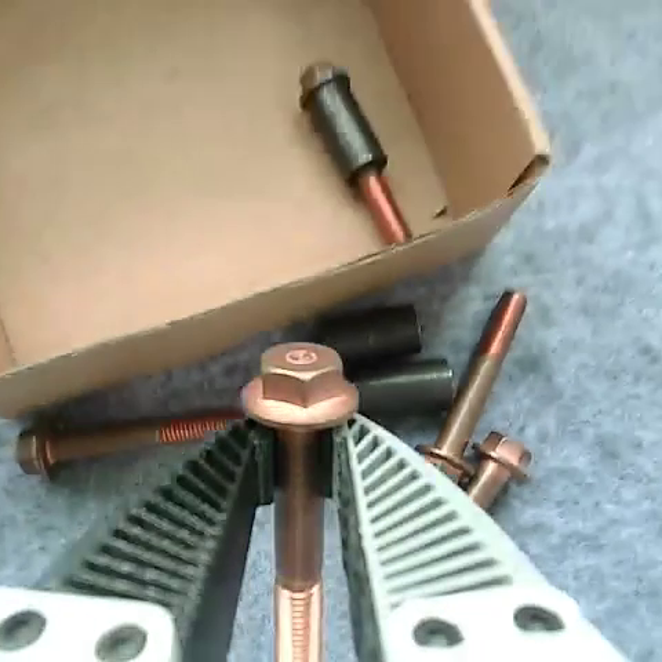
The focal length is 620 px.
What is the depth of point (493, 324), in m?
0.209
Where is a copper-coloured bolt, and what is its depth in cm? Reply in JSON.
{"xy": [505, 458], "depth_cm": 19.3}
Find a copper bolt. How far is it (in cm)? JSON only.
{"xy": [43, 448], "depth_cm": 19.4}
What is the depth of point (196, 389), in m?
0.214
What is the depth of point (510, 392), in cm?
22.1
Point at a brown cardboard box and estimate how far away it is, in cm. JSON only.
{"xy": [111, 199], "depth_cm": 22.2}
